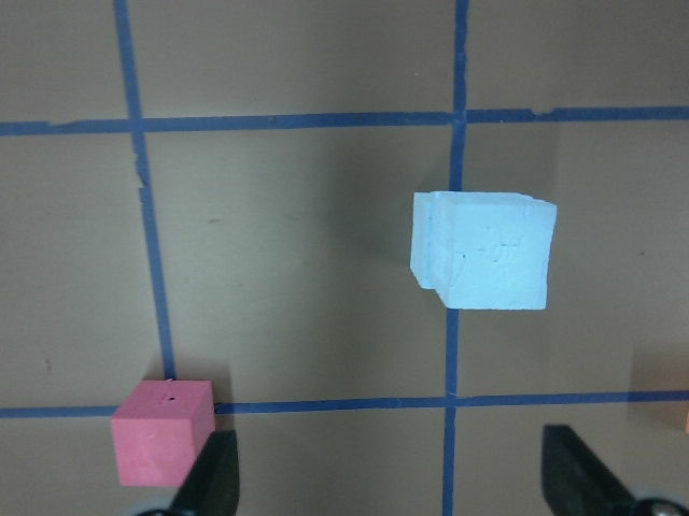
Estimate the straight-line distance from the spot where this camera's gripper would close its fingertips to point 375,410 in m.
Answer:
0.302

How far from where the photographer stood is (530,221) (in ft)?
1.034

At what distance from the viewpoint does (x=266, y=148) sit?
1.296 feet

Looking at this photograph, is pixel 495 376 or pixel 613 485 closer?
pixel 613 485

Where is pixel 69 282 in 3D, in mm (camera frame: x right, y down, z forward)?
(-234, 19, 420)

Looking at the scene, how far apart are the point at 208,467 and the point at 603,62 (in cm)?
40.3

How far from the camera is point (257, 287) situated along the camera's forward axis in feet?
1.387

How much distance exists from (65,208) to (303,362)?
0.769ft

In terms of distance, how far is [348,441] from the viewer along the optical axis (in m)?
0.459

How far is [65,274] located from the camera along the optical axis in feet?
1.374

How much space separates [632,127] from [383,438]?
0.337 meters

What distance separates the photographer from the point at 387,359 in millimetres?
440

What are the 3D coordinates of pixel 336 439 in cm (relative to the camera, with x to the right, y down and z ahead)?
(-1.0, 16.5, 45.8)

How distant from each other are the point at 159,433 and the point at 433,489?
0.255 metres

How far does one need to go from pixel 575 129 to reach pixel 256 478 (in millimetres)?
413

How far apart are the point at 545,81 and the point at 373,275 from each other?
0.204 m

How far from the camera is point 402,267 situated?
1.378ft

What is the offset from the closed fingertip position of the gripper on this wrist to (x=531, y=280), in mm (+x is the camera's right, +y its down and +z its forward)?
(105, -45, 160)

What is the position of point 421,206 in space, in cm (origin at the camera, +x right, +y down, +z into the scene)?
(5.9, -4.3, 40.0)

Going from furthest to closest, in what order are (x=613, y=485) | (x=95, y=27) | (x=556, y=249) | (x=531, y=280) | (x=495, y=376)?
(x=495, y=376) → (x=556, y=249) → (x=95, y=27) → (x=531, y=280) → (x=613, y=485)

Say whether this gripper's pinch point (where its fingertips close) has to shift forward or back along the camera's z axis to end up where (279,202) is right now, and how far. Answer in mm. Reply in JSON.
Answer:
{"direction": "forward", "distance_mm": 245}

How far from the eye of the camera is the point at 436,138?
0.395 meters

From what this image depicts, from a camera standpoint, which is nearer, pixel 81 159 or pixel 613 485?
pixel 613 485

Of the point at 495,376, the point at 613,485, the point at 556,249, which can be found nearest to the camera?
the point at 613,485

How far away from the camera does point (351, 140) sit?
395 mm

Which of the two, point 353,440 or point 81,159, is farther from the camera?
point 353,440

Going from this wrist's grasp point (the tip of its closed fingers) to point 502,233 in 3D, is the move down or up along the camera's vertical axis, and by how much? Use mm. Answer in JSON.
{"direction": "up", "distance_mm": 74}
